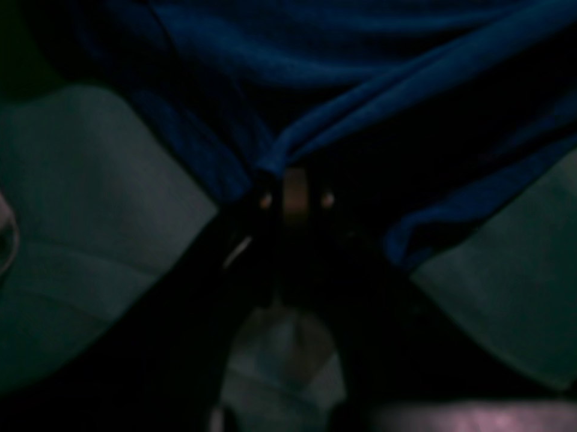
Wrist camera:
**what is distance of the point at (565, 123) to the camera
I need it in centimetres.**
The point at (565, 123) lies at roughly 17.1 centimeters from the camera.

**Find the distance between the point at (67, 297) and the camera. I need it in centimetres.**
The camera depth at the point at (67, 297) is 18.0 centimeters.

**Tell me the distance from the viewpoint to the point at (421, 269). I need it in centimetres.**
In this image, the depth of the point at (421, 269) is roughly 18.1 centimeters.

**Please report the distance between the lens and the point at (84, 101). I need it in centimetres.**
Along the camera's viewing axis, the point at (84, 101) is 18.1 centimeters out.

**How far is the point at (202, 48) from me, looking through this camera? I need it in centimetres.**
The point at (202, 48) has a depth from the camera of 15.9 centimeters.

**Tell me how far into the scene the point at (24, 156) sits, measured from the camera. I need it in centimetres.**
Seen from the camera, the point at (24, 156) lies at a depth of 18.1 centimeters.

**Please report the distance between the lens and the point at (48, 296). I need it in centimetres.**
In this image, the depth of the point at (48, 296) is roughly 18.0 centimeters.

